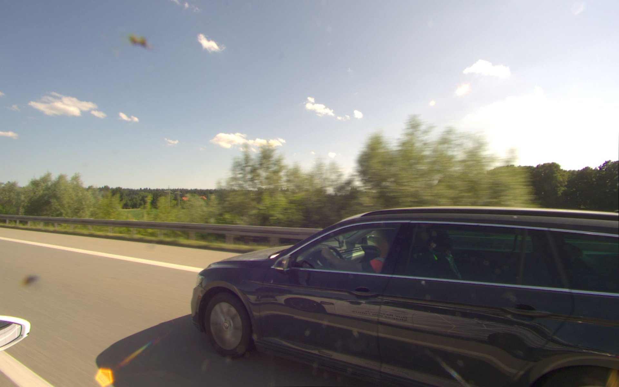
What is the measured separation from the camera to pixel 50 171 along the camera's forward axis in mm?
34244

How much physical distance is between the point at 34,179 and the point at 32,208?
336 cm

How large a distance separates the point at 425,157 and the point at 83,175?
109 feet

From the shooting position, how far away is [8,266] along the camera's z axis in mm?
7523

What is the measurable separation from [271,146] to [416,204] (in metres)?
9.03

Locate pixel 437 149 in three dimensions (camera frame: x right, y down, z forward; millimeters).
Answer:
(5305, -2009, 13137)

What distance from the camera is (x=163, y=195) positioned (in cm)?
2549

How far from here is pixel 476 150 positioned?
1332 cm

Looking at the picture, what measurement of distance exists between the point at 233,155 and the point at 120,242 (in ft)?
23.2

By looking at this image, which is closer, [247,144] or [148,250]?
[148,250]

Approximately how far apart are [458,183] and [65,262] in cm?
1195

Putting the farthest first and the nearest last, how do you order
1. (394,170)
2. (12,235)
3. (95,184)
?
1. (95,184)
2. (12,235)
3. (394,170)

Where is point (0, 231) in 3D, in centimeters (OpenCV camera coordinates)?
(-1606, 161, 1641)

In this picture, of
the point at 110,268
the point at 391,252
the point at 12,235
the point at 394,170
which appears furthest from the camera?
the point at 12,235

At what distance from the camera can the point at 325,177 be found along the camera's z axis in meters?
15.3

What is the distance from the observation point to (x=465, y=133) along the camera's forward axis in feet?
48.0

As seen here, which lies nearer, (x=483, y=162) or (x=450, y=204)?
(x=450, y=204)

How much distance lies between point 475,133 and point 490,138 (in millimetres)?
979

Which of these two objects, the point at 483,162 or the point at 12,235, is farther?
the point at 12,235

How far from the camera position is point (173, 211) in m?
24.1

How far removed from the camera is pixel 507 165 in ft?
40.4

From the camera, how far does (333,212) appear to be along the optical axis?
15.1 metres

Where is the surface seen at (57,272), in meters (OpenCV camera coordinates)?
(-5.42, 1.52, 6.79)
